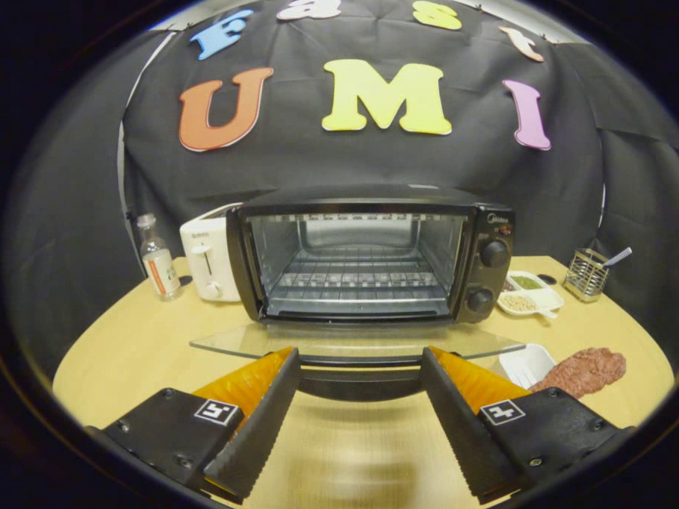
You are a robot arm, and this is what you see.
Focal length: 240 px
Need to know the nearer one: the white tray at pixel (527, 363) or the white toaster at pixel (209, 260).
white tray
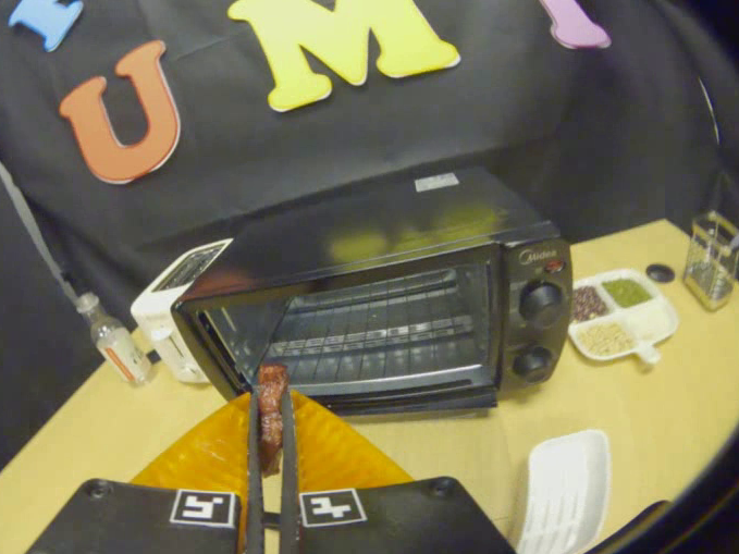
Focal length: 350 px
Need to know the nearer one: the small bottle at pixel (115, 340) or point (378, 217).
point (378, 217)
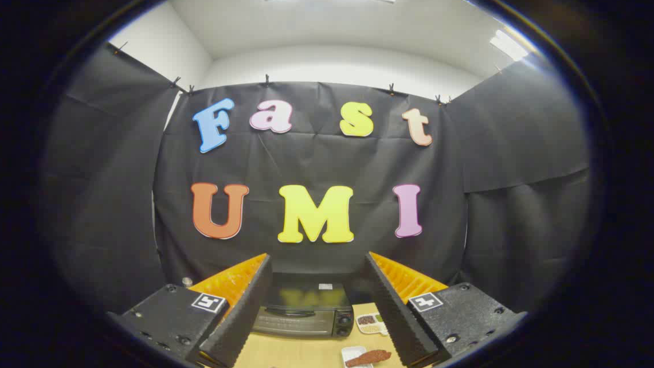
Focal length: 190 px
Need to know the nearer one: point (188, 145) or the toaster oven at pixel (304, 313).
toaster oven at pixel (304, 313)
